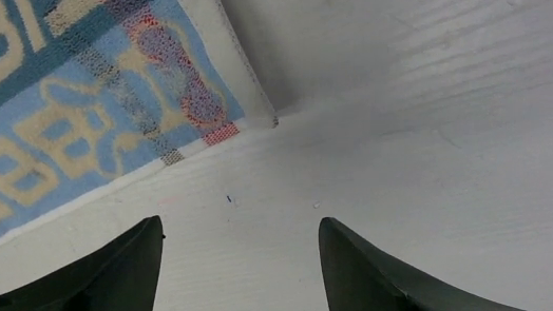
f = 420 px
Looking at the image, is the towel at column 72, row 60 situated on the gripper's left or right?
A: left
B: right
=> A: left
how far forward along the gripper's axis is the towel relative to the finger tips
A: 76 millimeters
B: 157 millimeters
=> A: 76 millimeters
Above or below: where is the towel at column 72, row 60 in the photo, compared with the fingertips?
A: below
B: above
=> B: above
